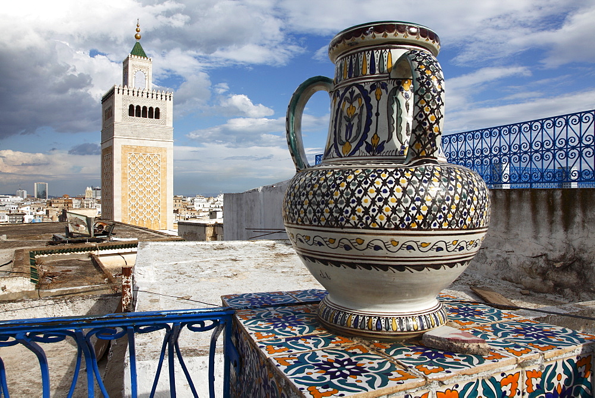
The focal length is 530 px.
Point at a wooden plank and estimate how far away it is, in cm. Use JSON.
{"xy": [491, 296], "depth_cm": 195.3}
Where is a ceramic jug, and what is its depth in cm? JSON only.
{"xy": [383, 186], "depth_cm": 73.9}
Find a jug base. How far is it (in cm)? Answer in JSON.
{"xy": [380, 321], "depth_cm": 79.3}
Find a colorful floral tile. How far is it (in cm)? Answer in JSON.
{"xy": [441, 360], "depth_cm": 72.9}
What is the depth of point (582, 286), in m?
2.087
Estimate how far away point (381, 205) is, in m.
0.735
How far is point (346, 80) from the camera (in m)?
0.845
